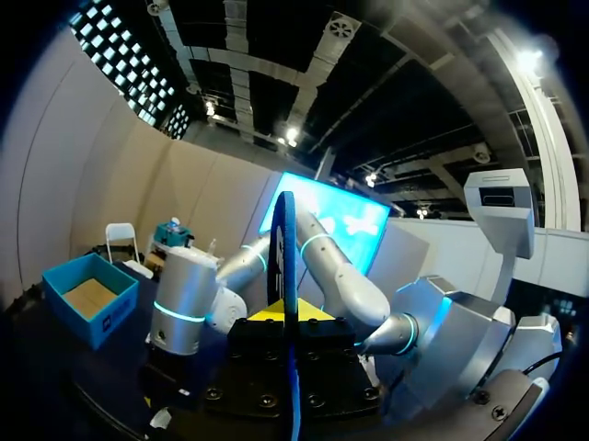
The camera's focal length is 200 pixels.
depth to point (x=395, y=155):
5.51 metres
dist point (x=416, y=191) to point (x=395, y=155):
1.96 metres
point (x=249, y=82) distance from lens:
4.57 metres
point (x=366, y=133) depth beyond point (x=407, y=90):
2.08 metres
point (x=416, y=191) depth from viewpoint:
6.41 metres
